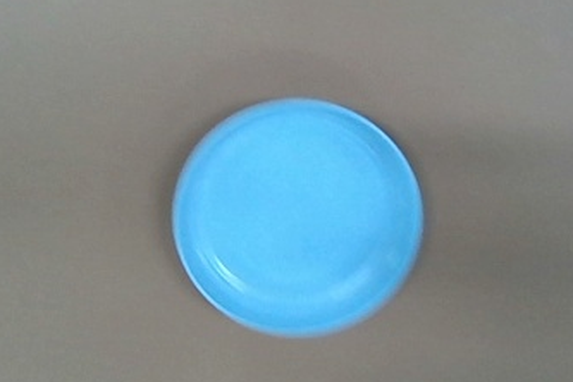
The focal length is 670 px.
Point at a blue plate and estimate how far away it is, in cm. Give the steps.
Position in the image: (298, 205)
Opposite edges: (172, 217), (422, 217)
Size in pixels = 422 − 172 = 250 px
Physical size ≈ 20.6 cm
Distance = focal length × physical size / size in pixels = 670 × 20.6 / 250 = 55.2 cm
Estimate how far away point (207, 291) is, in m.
0.56
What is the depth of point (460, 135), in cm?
55.0
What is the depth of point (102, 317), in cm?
58.3
